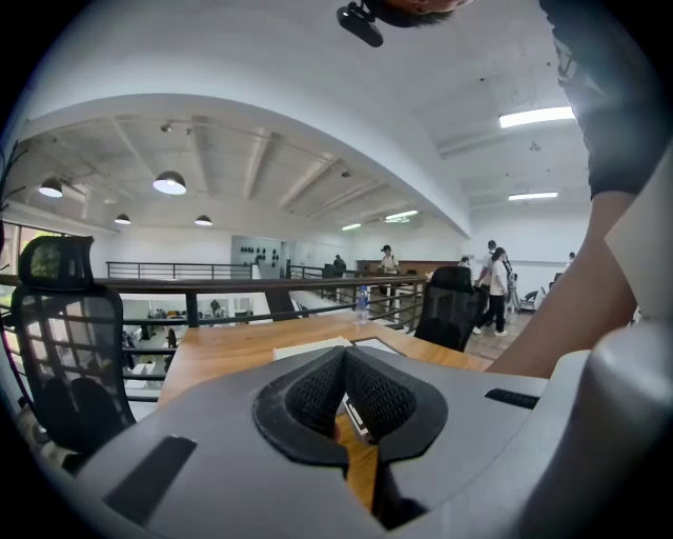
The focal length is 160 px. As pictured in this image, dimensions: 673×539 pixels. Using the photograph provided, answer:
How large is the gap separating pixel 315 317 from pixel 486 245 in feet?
17.446

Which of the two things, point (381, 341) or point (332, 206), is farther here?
point (332, 206)

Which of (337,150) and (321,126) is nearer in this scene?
(321,126)

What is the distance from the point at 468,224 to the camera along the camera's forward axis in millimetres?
3695

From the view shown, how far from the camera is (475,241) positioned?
390.9 cm

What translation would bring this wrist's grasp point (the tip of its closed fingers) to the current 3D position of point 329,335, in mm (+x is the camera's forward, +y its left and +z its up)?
(640, 58, -275)

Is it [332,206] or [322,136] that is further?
[332,206]

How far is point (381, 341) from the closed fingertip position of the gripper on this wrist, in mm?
675

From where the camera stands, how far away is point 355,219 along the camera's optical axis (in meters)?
5.865

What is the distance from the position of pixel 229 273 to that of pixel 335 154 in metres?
5.444

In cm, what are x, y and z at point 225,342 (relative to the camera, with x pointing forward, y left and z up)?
(54.4, 47.3, -30.7)

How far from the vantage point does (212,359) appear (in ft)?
1.372

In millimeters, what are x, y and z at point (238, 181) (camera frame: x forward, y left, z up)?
(4128, 3174, 2728)

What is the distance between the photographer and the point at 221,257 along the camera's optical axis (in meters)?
4.706

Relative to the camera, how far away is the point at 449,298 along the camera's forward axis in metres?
1.020

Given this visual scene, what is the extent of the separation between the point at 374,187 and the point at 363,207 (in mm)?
1526

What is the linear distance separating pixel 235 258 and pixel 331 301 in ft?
12.290

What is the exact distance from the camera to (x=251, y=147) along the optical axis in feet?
9.386

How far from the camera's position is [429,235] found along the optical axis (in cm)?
490.2

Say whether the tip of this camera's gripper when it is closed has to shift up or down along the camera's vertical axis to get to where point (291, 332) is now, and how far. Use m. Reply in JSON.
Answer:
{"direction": "down", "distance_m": 0.263}

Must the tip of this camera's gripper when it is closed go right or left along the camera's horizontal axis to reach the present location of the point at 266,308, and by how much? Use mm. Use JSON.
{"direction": "left", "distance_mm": 1839}

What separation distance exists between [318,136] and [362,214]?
4.825 meters

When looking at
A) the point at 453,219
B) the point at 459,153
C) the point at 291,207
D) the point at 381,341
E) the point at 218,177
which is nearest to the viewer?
the point at 381,341

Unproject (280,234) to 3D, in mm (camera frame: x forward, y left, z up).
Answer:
(5650, 2211, 1283)

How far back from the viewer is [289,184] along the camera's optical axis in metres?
4.572

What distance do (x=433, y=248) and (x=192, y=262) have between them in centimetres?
796.3

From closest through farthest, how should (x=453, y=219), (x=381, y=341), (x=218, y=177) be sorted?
1. (x=381, y=341)
2. (x=453, y=219)
3. (x=218, y=177)
